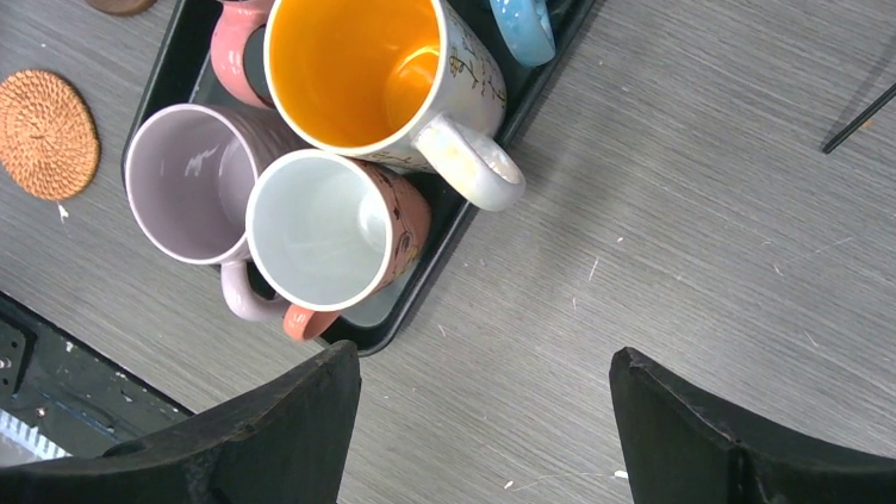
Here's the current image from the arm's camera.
Input: Side offset from my fingertips to the black tray @ x=182, y=82 in centimeters? Leave out the unit. Use signs: + is left.
Output: +22.0
Input: What forward distance along the gripper's pointing direction separates the fingertips from the black tray @ x=182, y=82 in centimeters? Leave out the unit.
Output: 26.9
